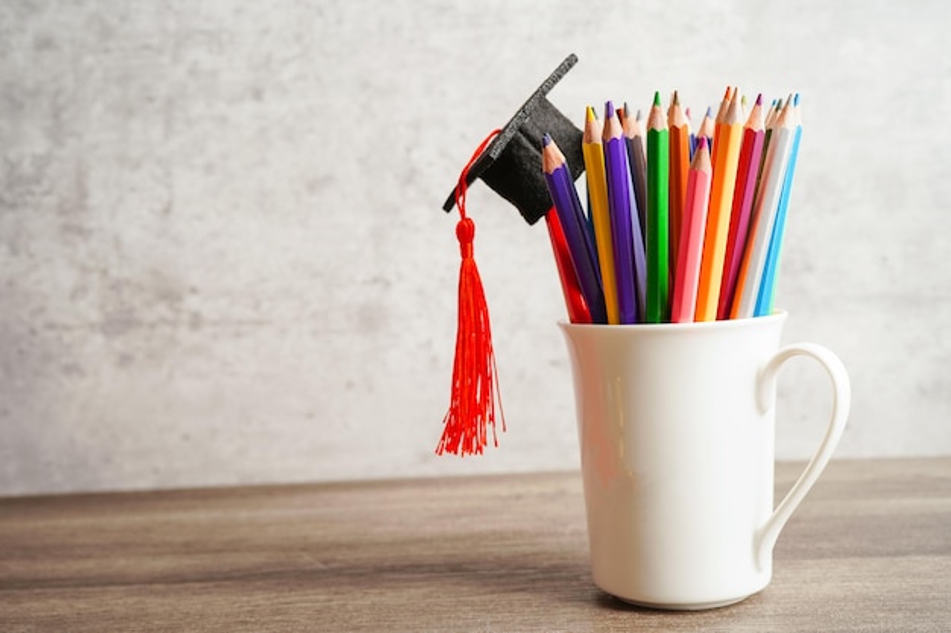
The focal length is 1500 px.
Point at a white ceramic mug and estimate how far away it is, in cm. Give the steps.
Location: (687, 456)
Opposite edges: (678, 607), (696, 325)
Apparent size = sqrt((696 - 678)**2 + (607 - 325)**2) = 283 px
Actual size ~ 10.3 cm
Depth = focal length * actual size / apparent size = 1500 * 10.3 / 283 = 54.6 cm
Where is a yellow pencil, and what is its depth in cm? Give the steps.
Location: (719, 211)
Opposite edges: (704, 318), (737, 90)
Apparent size = sqrt((737 - 704)**2 + (318 - 90)**2) = 230 px
Actual size ~ 8.2 cm
Depth = focal length * actual size / apparent size = 1500 * 8.2 / 230 = 53.5 cm
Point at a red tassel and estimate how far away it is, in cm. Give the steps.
Location: (473, 349)
Opposite edges: (473, 453), (491, 134)
Apparent size = sqrt((491 - 473)**2 + (453 - 134)**2) = 320 px
Actual size ~ 12.3 cm
Depth = focal length * actual size / apparent size = 1500 * 12.3 / 320 = 57.7 cm
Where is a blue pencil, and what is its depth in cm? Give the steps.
Location: (778, 228)
Opposite edges: (763, 314), (798, 94)
Apparent size = sqrt((798 - 763)**2 + (314 - 94)**2) = 223 px
Actual size ~ 8.2 cm
Depth = focal length * actual size / apparent size = 1500 * 8.2 / 223 = 55.2 cm
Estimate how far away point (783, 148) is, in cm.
53.1
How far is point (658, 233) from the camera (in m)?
0.53
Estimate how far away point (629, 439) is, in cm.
54.4
